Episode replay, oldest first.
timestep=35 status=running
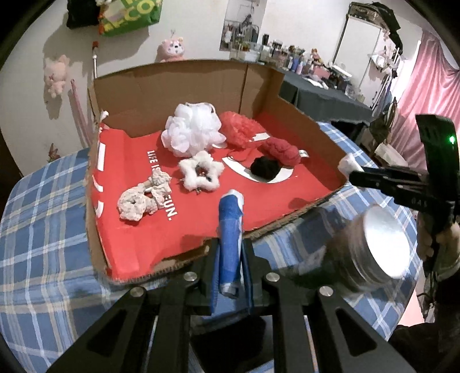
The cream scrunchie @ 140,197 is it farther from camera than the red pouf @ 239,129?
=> No
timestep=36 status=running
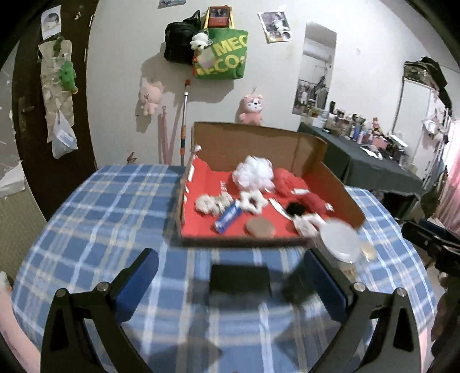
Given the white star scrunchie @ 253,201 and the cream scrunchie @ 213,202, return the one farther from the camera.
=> white star scrunchie
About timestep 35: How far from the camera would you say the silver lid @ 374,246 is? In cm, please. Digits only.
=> 7.6
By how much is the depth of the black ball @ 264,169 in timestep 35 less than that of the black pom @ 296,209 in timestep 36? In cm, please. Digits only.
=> 9.9
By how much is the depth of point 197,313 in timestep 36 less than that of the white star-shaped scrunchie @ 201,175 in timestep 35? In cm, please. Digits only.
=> 5.0
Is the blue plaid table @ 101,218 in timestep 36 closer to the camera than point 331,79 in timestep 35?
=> Yes
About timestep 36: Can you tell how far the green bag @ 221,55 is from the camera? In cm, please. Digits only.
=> 78.3
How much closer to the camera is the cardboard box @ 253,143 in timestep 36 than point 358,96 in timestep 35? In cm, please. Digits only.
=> 55.5
